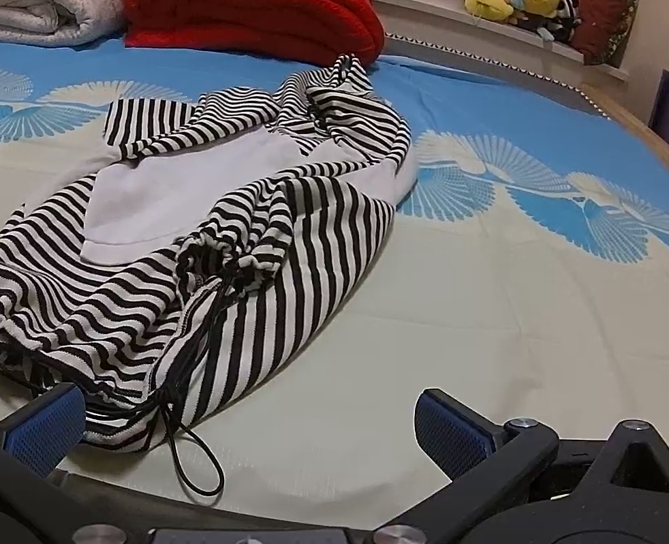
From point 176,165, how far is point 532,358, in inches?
17.3 in
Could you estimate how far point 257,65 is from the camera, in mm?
988 mm
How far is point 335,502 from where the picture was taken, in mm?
292 mm
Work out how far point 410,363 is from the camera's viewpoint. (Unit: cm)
40.2 cm
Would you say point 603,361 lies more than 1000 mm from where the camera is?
no
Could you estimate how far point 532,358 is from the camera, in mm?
440 mm
